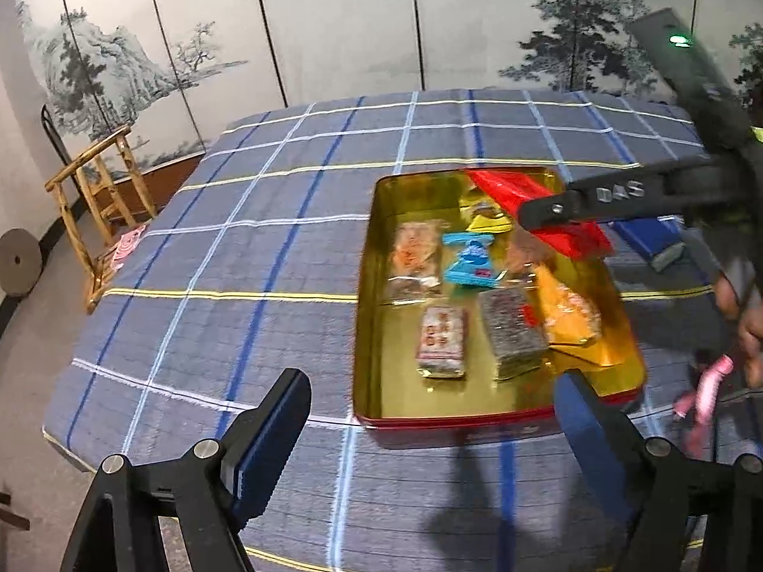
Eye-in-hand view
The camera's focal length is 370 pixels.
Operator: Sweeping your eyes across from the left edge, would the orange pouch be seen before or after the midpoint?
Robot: after
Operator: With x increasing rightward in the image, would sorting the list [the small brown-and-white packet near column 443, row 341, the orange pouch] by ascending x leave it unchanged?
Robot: yes
